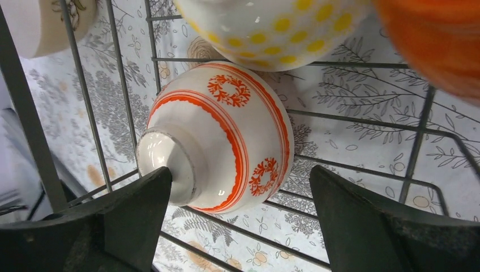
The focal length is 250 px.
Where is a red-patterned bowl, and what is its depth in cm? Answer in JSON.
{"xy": [226, 136], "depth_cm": 13.1}
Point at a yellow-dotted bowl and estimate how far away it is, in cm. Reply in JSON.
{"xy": [272, 29], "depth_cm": 10.4}
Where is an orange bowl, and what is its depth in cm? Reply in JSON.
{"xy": [436, 39], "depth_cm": 6.7}
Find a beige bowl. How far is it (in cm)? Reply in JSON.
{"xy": [51, 22], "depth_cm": 20.5}
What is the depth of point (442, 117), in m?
0.135
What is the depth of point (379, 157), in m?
0.159
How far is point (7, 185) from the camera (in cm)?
63.2
